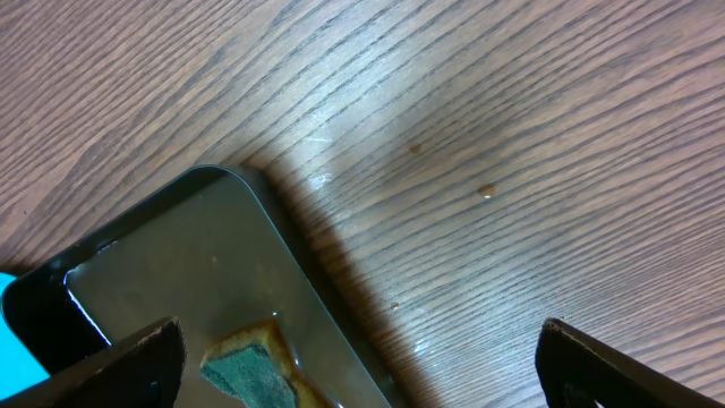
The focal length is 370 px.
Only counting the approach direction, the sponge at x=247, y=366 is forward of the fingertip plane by 9.6 centimetres.
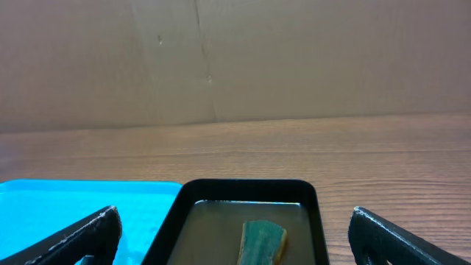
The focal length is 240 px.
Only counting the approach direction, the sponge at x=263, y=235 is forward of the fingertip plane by 12.6 centimetres.
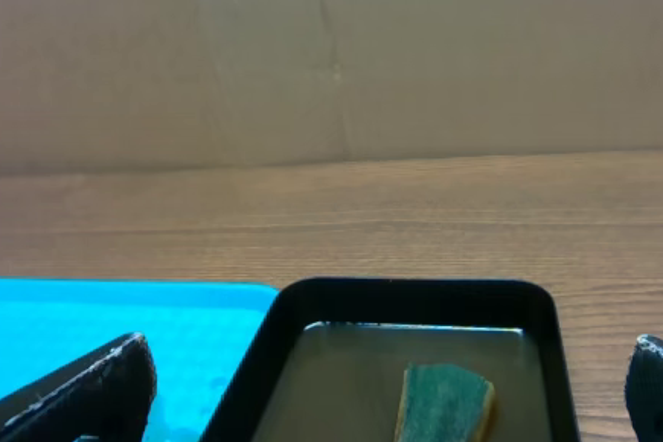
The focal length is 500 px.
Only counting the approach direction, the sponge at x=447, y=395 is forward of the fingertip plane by 12.5 centimetres.
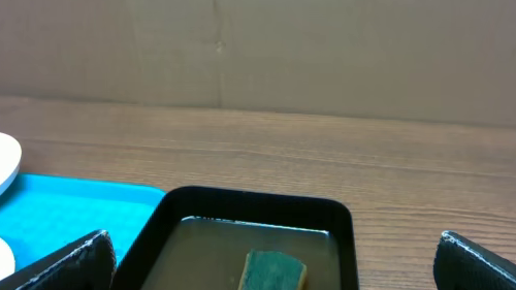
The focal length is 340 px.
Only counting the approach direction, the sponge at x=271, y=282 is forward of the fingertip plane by 11.3 centimetres.
